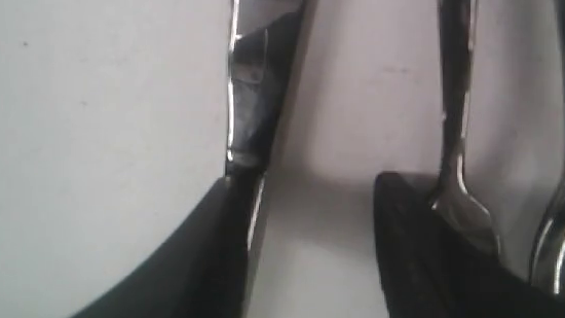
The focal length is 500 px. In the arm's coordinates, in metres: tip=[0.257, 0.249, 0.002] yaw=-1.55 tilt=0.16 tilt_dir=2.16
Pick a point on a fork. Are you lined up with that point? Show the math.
Fork: at (457, 35)
Going straight down, the gripper lands at: (301, 223)
Gap right in the picture: about 0.031 m
Gap up in the picture: about 0.050 m
Picture right, in the arm's axes = (cos(yaw), sin(yaw)) = (cos(-1.55), sin(-1.55)) = (0.021, -1.000)
Picture up, in the arm's axes = (-sin(yaw), cos(yaw)) = (1.000, 0.021)
Move = gap right * picture right + gap up * picture up = 0.031 * (0.021, -1.000) + 0.050 * (1.000, 0.021) = (0.051, -0.030) m
New position = tip + move = (0.257, 0.249) + (0.051, -0.030) = (0.308, 0.219) m
Length of the move = sqrt(0.051^2 + (-0.030)^2) = 0.059 m
Lined up (within 0.02 m)? 0.059 >= 0.02, so no
